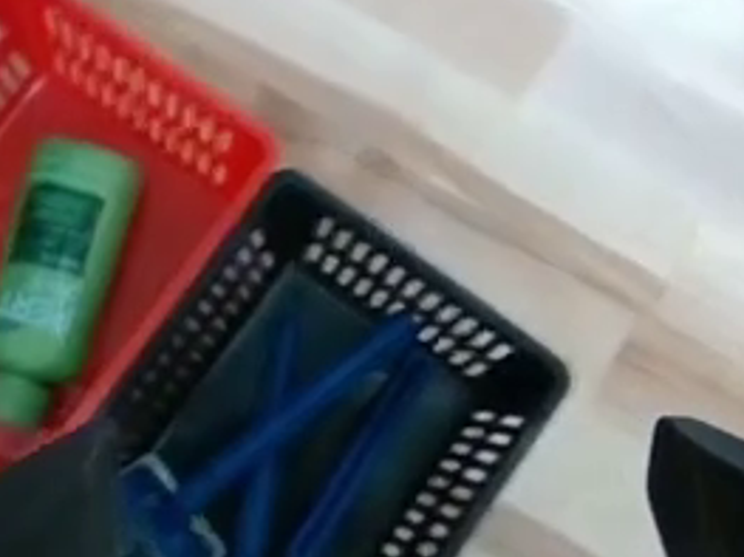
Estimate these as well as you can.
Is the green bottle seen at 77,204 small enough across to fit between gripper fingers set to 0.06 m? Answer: Yes
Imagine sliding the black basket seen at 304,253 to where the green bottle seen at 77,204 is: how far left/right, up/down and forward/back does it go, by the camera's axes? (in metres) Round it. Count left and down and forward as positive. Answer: [0.08, -0.02, -0.01]
